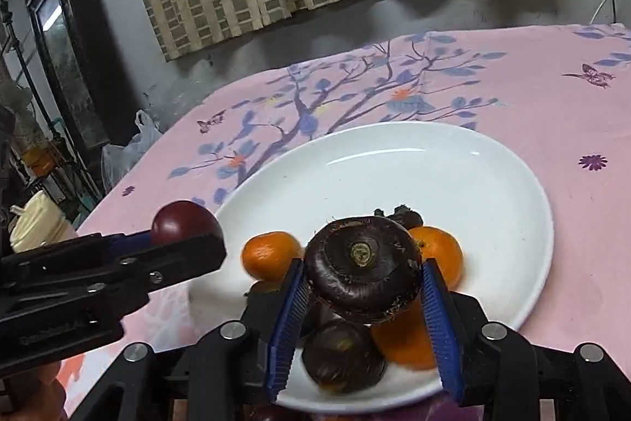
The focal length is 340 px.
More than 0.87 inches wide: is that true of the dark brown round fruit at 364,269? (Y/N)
Y
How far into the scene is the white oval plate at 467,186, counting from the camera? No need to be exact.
10 inches
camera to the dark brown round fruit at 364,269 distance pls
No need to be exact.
4 inches
